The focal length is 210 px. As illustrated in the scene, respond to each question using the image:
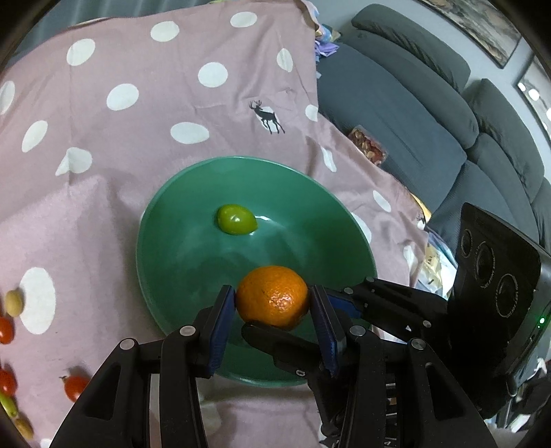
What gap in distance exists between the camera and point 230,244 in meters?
0.233

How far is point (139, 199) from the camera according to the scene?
20.9cm

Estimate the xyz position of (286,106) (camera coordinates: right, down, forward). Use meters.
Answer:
(0.031, -0.319, 0.457)

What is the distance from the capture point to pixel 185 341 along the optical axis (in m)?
0.069

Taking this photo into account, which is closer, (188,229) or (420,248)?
(188,229)

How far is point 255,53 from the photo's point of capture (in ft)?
1.184

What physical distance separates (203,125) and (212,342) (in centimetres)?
37.0

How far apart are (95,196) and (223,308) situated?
198 millimetres

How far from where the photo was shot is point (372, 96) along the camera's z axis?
1.694 feet

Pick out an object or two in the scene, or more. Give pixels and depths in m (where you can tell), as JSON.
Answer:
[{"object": "cherry tomato", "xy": [76, 387]}, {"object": "green bowl", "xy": [165, 262], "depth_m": 0.173}, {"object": "polka-dot cloth", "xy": [138, 155], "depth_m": 0.244}, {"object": "beige fruit", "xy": [14, 302]}, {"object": "orange", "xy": [272, 296], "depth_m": 0.106}]

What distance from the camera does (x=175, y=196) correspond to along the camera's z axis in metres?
0.167

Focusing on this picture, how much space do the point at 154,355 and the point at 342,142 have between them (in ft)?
2.016

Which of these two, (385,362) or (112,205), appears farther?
(112,205)

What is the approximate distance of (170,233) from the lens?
0.589 ft

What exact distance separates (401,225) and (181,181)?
51.9 cm

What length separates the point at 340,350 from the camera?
0.229 feet

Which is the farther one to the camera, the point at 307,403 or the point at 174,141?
the point at 174,141

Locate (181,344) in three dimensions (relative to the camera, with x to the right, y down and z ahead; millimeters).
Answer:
(-35, 41, 67)
